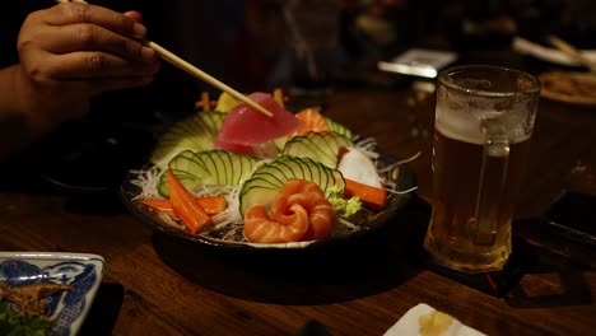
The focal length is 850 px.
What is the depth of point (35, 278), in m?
0.69
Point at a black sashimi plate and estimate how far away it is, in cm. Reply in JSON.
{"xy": [245, 246], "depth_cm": 67.8}
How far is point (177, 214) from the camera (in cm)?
75.0
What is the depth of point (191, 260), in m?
0.76
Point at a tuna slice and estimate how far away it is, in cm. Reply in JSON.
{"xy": [256, 124], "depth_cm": 85.5}
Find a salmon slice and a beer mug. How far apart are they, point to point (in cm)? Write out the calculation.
Salmon slice: at (292, 215), depth ~ 70.2 cm
Beer mug: at (478, 164), depth ~ 69.1 cm
Gap in the image plane ~ 15.7 cm
Depth gap = 70.2 - 69.1 = 1.1 cm
Total distance = sqrt(gap in the image plane**2 + depth gap**2) = sqrt(15.7**2 + 1.1**2) = 15.7 cm
